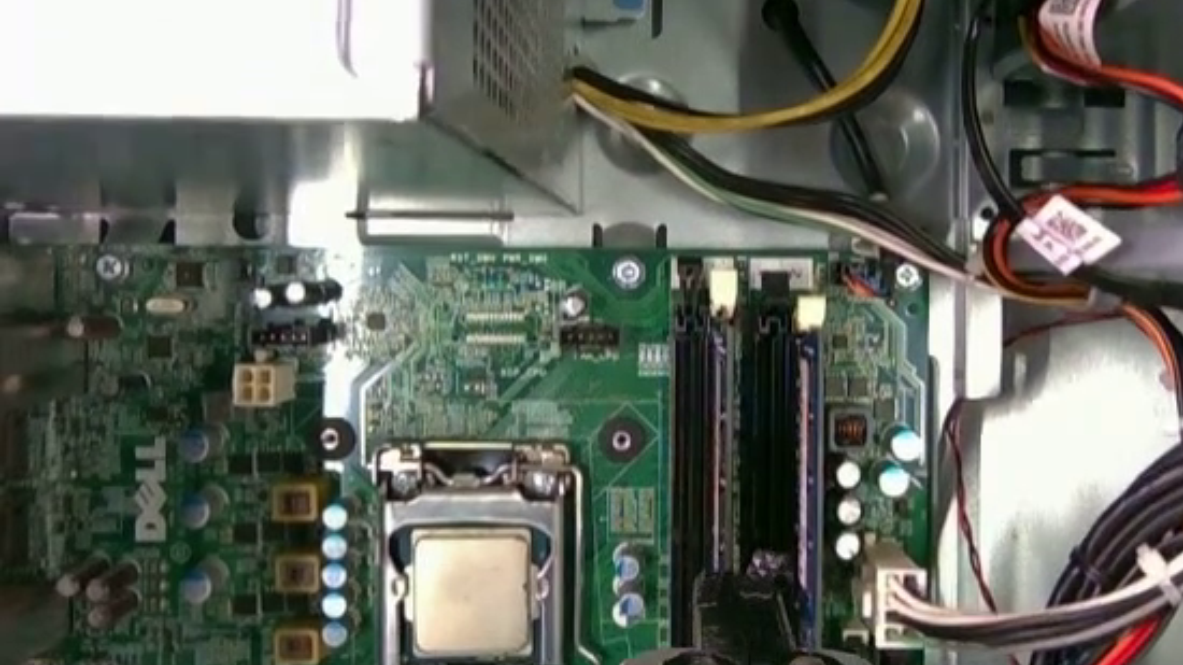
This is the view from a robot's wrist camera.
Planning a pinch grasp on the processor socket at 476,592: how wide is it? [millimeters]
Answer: 31 mm
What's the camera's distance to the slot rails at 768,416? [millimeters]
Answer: 214 mm
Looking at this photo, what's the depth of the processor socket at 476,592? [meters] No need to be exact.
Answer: 0.22 m
